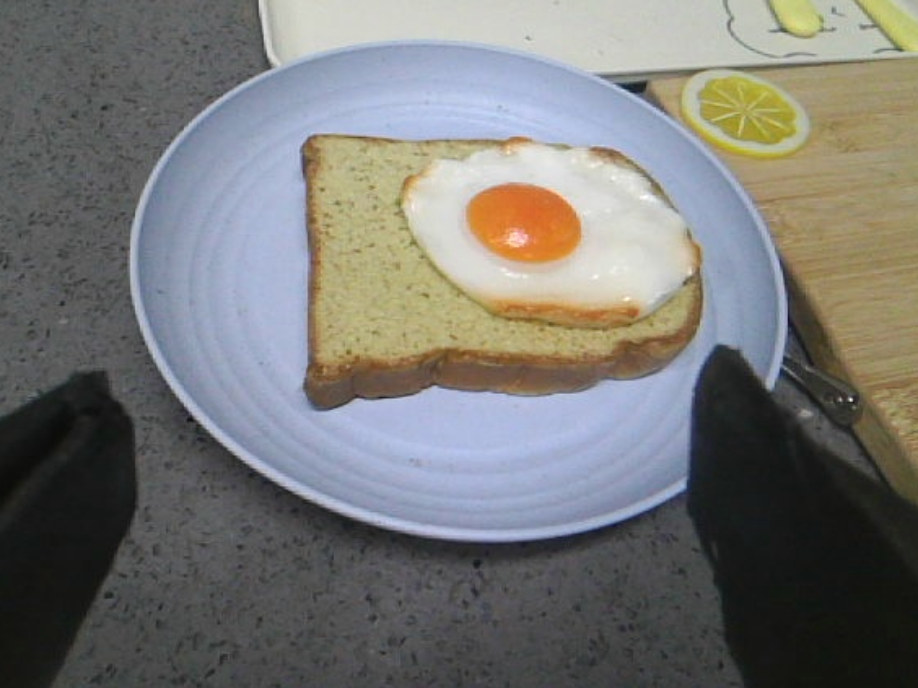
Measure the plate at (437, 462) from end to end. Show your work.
Physical size: about 21.3 cm
Endpoints: (130, 260), (785, 322)
Apparent size = sqrt((785 - 130)^2 + (322 - 260)^2) = 658 px
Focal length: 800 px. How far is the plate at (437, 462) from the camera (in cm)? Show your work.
Depth = focal length * physical size / apparent size = 800 * 21.3 / 658 = 25.9 cm
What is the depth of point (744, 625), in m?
0.091
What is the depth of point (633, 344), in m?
0.263
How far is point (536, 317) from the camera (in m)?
0.261
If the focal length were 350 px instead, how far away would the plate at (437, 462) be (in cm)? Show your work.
Depth = focal length * physical size / apparent size = 350 * 21.3 / 658 = 11.3 cm
